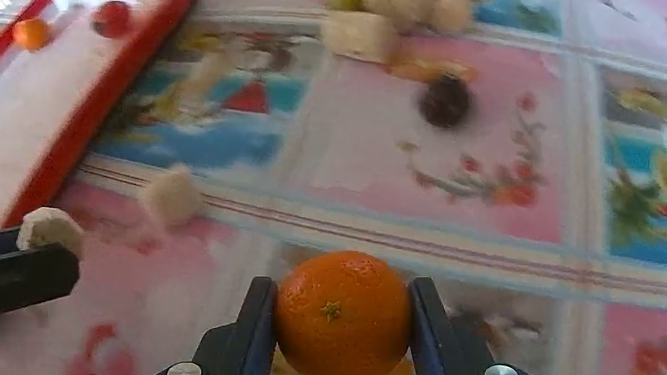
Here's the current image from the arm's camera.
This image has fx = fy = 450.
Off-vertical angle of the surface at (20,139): 89 deg
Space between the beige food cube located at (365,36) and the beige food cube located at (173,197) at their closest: 4.1 inches
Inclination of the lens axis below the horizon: 56 deg
